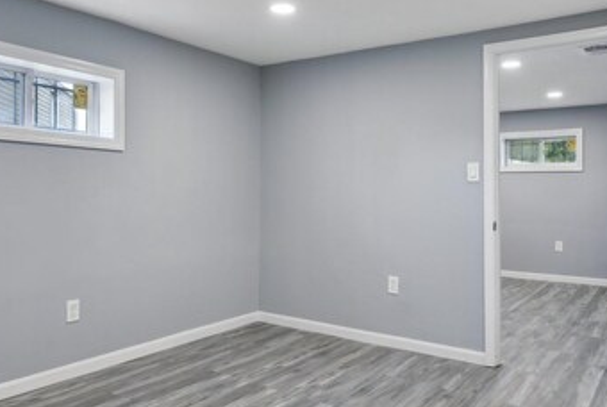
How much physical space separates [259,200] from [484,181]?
2016mm

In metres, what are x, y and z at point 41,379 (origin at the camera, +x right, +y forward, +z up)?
(-1.56, 3.12, -1.05)

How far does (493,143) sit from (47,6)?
3.02 meters

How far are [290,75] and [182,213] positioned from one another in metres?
1.58

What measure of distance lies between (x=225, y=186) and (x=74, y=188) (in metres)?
1.43

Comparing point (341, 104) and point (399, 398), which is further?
point (341, 104)

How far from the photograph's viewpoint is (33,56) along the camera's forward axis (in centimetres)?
304

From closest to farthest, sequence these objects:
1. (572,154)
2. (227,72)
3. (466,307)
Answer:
(466,307), (227,72), (572,154)

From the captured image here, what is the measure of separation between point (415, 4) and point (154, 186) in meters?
2.18

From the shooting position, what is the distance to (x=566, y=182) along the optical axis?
7.02 metres

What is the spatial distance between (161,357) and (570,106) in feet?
19.5

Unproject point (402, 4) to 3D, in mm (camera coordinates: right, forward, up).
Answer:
(602, 3198, 1215)

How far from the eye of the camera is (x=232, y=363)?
363 cm

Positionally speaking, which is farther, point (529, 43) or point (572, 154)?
point (572, 154)

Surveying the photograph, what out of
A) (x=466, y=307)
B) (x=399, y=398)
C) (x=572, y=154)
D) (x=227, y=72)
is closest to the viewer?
(x=399, y=398)

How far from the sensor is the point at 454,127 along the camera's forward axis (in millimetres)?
3825

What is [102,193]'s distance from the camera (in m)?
3.47

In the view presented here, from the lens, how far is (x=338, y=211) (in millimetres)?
4413

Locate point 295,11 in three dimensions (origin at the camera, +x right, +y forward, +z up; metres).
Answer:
(-0.05, 3.32, 1.22)

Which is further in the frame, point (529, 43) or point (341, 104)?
point (341, 104)

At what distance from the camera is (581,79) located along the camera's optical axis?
17.7 ft

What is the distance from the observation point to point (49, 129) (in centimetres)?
325

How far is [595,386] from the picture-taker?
330cm
